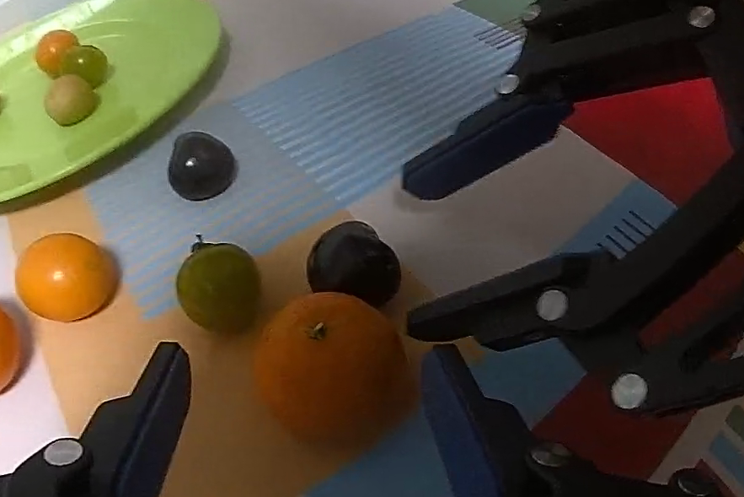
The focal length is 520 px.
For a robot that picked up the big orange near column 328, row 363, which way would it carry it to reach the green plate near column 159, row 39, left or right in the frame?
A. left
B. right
A
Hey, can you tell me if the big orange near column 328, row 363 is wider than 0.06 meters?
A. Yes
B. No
B
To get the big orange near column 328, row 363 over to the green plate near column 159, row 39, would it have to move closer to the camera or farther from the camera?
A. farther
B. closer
A
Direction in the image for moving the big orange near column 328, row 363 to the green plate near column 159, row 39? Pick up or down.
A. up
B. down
A
